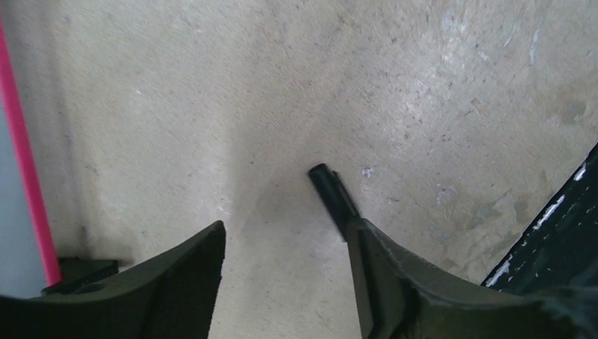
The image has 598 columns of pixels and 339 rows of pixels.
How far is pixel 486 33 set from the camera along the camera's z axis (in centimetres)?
14.8

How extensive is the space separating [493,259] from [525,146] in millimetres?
67

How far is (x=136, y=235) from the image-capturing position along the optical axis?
178mm

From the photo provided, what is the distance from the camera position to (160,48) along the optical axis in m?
0.152

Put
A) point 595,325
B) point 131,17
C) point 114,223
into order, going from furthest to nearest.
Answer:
point 114,223 → point 131,17 → point 595,325

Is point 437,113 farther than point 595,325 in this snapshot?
Yes

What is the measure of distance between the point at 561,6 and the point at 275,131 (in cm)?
14.7

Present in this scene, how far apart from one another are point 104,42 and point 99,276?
115 millimetres

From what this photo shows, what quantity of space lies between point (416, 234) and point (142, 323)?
14.5 centimetres

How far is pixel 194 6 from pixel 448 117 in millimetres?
132

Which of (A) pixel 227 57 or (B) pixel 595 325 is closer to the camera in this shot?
(B) pixel 595 325

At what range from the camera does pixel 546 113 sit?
6.20 inches

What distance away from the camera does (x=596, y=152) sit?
16.1 cm

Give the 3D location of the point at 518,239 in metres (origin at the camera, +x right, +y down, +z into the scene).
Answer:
(0.125, 0.040, 0.177)

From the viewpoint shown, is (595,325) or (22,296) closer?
(595,325)

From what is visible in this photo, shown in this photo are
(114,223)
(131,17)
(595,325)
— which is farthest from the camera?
(114,223)

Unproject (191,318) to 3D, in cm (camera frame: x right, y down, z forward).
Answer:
(-3.4, 4.8, 10.3)

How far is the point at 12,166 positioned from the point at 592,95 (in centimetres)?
27.4

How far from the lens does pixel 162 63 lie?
0.505 ft

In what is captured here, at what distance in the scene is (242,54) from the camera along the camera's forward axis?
0.152m

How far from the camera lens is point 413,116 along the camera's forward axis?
6.25 inches

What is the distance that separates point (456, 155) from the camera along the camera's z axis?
0.164 meters

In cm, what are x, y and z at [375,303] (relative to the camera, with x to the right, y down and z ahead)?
(2.7, 4.8, 11.3)
